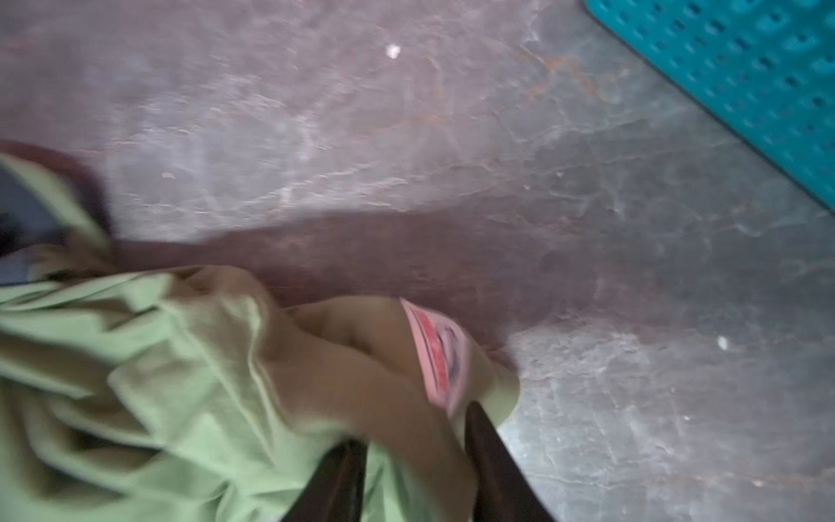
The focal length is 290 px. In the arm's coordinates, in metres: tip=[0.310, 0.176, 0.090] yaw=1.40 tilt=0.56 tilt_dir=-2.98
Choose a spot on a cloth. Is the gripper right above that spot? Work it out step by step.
Cloth: at (181, 396)
Going straight down, the gripper lands at: (409, 422)
Gap right in the picture ≈ -0.119 m
Gap up in the picture ≈ -0.010 m, after correcting for the viewing angle (in raw pixels, the point is above the landing spot)
Picture right, in the arm's axes = (cos(yaw), sin(yaw)) = (cos(1.40), sin(1.40)) = (0.170, 0.985)
Picture up, in the arm's axes = (-sin(yaw), cos(yaw)) = (-0.985, 0.170)
Move = gap right × picture right + gap up × picture up = -0.119 × (0.170, 0.985) + (-0.010) × (-0.985, 0.170) = (-0.010, -0.119) m
New position = tip + move = (0.310, 0.176) + (-0.010, -0.119) = (0.300, 0.057) m
Distance to move = √((-0.010)² + (-0.119)²) = 0.119 m
Lined up (within 0.02 m)? 0.119 ≥ 0.02, so no
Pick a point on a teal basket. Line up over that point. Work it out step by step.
Teal basket: at (746, 53)
Going straight down, the gripper lands at: (409, 422)
Gap right in the picture ≈ 0.124 m
Gap up in the picture ≈ 0.121 m
Picture right, in the arm's axes = (cos(yaw), sin(yaw)) = (cos(1.40), sin(1.40)) = (0.170, 0.985)
Picture up, in the arm's axes = (-sin(yaw), cos(yaw)) = (-0.985, 0.170)
Move = gap right × picture right + gap up × picture up = 0.124 × (0.170, 0.985) + 0.121 × (-0.985, 0.170) = (-0.098, 0.143) m
New position = tip + move = (0.310, 0.176) + (-0.098, 0.143) = (0.212, 0.319) m
Distance to move = √((-0.098)² + 0.143²) = 0.173 m
Already lined up (within 0.02 m)? 0.173 ≥ 0.02, so no
